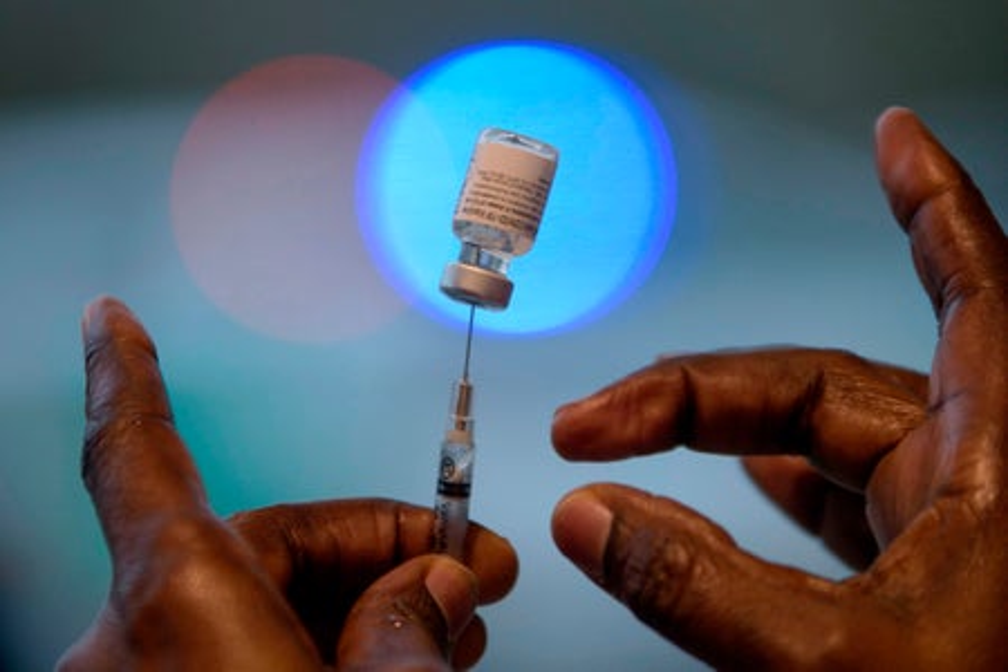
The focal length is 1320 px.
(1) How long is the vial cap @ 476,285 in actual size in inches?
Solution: 0.6
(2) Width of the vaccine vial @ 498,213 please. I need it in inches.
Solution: 0.7
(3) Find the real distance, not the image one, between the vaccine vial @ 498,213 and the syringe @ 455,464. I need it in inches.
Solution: 2.0
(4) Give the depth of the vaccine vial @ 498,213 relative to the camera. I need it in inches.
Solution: 10.2
